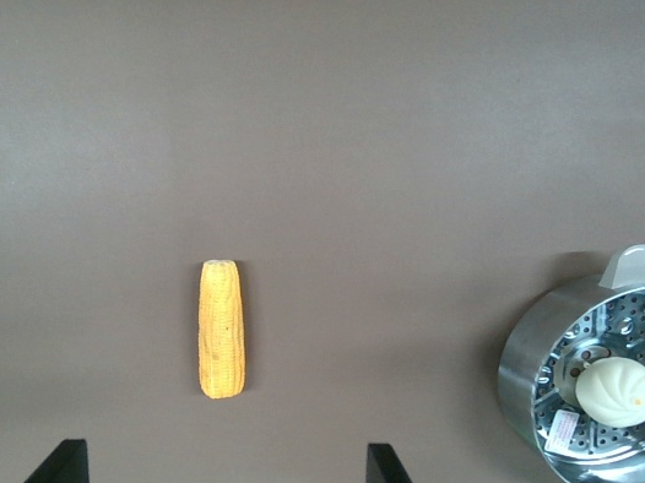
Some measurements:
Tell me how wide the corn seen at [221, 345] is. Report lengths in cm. Roughly 5.1 cm.
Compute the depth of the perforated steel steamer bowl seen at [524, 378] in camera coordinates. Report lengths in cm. I'd estimate 49.8 cm.
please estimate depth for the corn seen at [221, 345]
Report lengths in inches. Estimated at 20.1 in.
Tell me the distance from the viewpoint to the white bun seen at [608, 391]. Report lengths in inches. Close to 20.5 in.
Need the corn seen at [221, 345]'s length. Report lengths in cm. Roughly 15.3 cm.
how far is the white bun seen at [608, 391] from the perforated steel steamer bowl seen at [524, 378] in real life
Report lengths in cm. Straight line: 11.1 cm.
